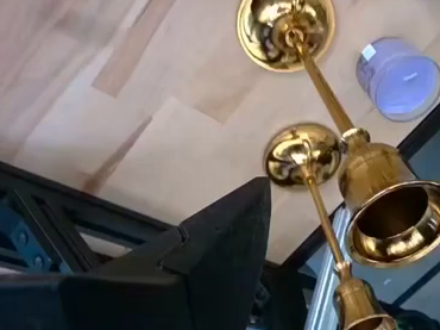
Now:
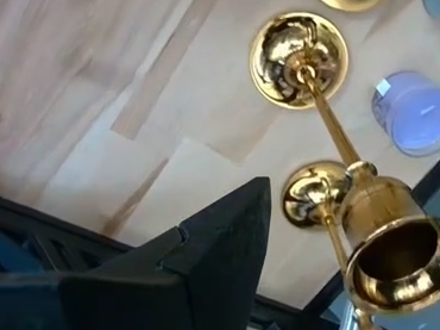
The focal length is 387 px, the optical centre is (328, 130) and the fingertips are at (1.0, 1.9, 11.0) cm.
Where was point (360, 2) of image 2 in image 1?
out of view
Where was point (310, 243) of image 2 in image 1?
[292, 202]
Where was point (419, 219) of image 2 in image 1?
[413, 184]
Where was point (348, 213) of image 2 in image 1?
[346, 177]
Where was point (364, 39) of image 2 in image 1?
[351, 3]
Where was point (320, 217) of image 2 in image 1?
[302, 177]
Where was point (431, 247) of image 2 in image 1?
[421, 208]
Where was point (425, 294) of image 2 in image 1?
[415, 249]
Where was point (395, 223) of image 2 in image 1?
[392, 188]
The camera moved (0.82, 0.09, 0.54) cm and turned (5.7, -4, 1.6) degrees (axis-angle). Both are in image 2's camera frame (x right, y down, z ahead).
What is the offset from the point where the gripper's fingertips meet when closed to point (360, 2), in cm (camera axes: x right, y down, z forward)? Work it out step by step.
In image 1: out of view, so can't triangulate
Estimated depth ≈ 25.2 cm
Right of the camera = (x - centre x) × depth / focal length = (360 - 328) × 25.2 / 387 = 2.1 cm
Down from the camera = (y - centre y) × depth / focal length = (2 - 130) × 25.2 / 387 = -8.3 cm
From the fingertips = (right, down, depth) - fingertips = (2.1, -8.3, 25.2) - (1.0, 1.9, 11.0) = (1.1, -10.2, 14.2) cm
Would the fingertips close on that exact spot? no
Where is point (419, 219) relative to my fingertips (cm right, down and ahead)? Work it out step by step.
In image 1: (413, 184)
Lens distortion: small
With the camera's turn undone = (413, 184) rotated by (-5.7, 4, -1.6) degrees = (446, 222)
Shift in x = 446 - 419 = 27 px
Pixels from centre = 446 - 328 = 118 px
Depth = (focal length × move right - pixels from centre × move ahead) / shift = (387 × 0.82 - 118 × 0.54) / 27 = (317.34 - 63.72) / 27 = 253.62 / 27 = 9.4 cm
Right of the camera = (x - centre x) × depth / focal length = (419 - 328) × 9.4 / 387 = 2.2 cm
Down from the camera = (y - centre y) × depth / focal length = (219 - 130) × 9.4 / 387 = 2.2 cm
From the fingertips = (right, down, depth) - fingertips = (2.2, 2.2, 9.4) - (1.0, 1.9, 11.0) = (1.2, 0.3, -1.6) cm
Would the fingertips close on that exact spot? yes
